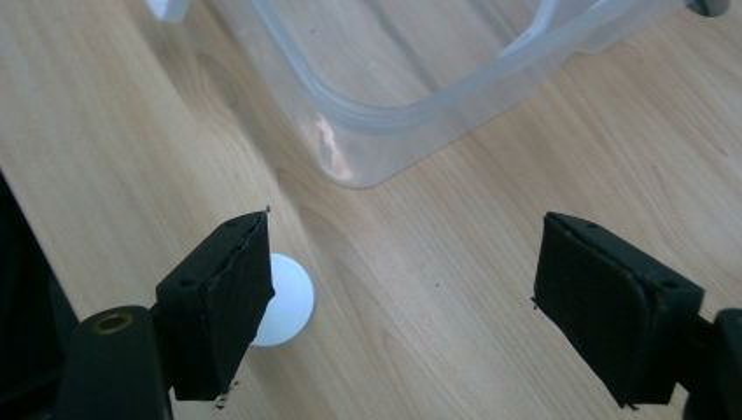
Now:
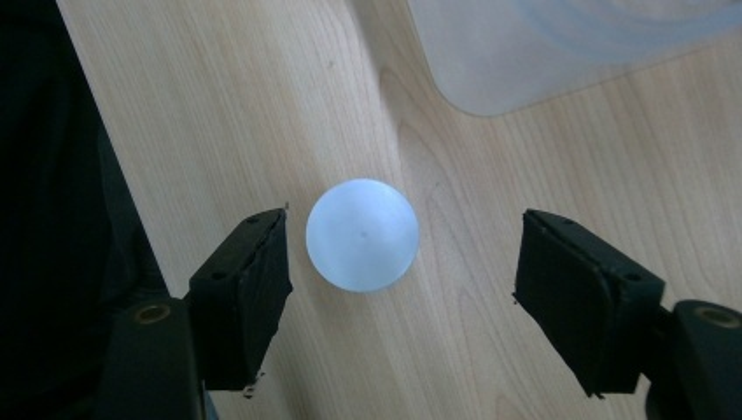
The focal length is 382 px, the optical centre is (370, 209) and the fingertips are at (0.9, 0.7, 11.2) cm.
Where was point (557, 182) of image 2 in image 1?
[440, 225]
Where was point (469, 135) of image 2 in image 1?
[359, 204]
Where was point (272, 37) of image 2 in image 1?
[185, 166]
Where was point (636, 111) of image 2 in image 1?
[484, 157]
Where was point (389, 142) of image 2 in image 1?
[295, 225]
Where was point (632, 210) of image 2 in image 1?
[507, 233]
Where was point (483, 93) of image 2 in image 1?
[360, 168]
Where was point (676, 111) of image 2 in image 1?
[514, 150]
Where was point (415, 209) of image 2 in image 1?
[325, 273]
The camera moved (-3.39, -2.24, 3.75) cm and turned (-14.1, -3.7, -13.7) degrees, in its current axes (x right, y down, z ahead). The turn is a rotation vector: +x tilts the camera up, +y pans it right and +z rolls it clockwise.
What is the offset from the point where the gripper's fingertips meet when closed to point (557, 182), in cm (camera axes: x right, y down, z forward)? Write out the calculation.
Same point in image 1: (440, 225)
Lens distortion: small
Corrected for the turn = (440, 225) rotated by (14.1, 3.7, 13.7) degrees = (472, 150)
Parallax in x = 472 - 557 = -85 px
Pixels from centre = 472 - 370 = 102 px
Depth = (focal length × move right - pixels from centre × move ahead) / parallax = (382 × (-3.39) - 102 × 3.75) / (-85) = (-1294.98 - 382.5) / (-85) = -1677.48 / (-85) = 19.7 cm
Right of the camera = (x - centre x) × depth / focal length = (557 - 370) × 19.7 / 382 = 9.6 cm
Down from the camera = (y - centre y) × depth / focal length = (182 - 209) × 19.7 / 382 = -1.4 cm
Offset = (right, down, depth) - fingertips = (9.6, -1.4, 19.7) - (0.9, 0.7, 11.2) = (8.7, -2.1, 8.5) cm
Between the fingers? no
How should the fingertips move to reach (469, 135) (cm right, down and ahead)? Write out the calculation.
Same point in image 1: (359, 204)
Lens distortion: small
Corrected for the turn = (359, 204) rotated by (14.1, 3.7, 13.7) degrees = (397, 109)
Parallax in x = 397 - 469 = -72 px
Pixels from centre = 397 - 370 = 27 px
Depth = (focal length × move right - pixels from centre × move ahead) / parallax = (382 × (-3.39) - 27 × 3.75) / (-72) = (-1294.98 - 101.25) / (-72) = -1396.23 / (-72) = 19.4 cm
Right of the camera = (x - centre x) × depth / focal length = (469 - 370) × 19.4 / 382 = 5.0 cm
Down from the camera = (y - centre y) × depth / focal length = (135 - 209) × 19.4 / 382 = -3.8 cm
Offset = (right, down, depth) - fingertips = (5.0, -3.8, 19.4) - (0.9, 0.7, 11.2) = (4.1, -4.5, 8.2) cm
Between the fingers? no
